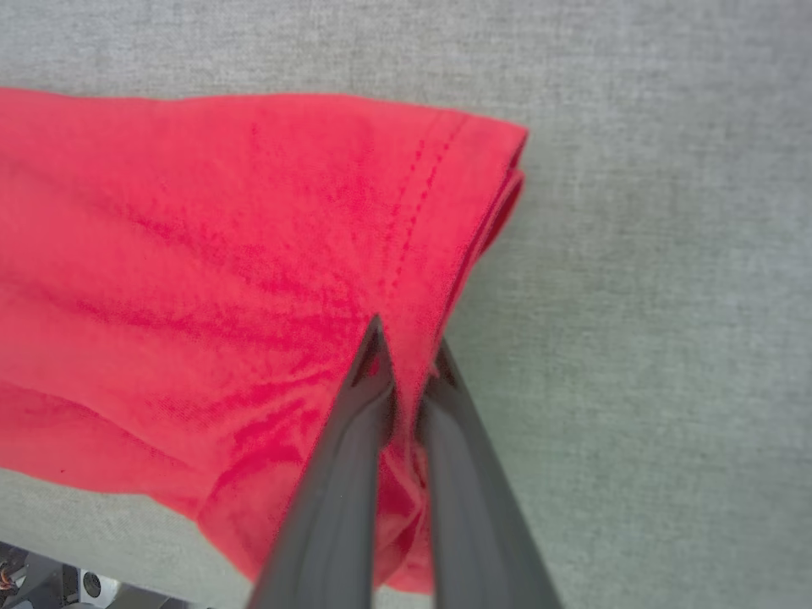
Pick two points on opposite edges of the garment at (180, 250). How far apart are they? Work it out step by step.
True size ≈ 13.7 cm
Opposite edges: (161, 502), (193, 99)
Apparent size = sqrt((193 - 161)^2 + (502 - 99)^2) = 404 px
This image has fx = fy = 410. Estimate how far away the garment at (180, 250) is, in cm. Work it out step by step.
Depth = focal length * true size / apparent size = 410 * 13.7 / 404 = 13.9 cm
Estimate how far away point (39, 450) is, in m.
0.152
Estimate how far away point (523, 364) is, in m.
0.113
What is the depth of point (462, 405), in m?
0.075
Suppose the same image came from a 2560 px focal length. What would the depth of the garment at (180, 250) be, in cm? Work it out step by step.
Depth = focal length * true size / apparent size = 2560 * 13.7 / 404 = 86.8 cm
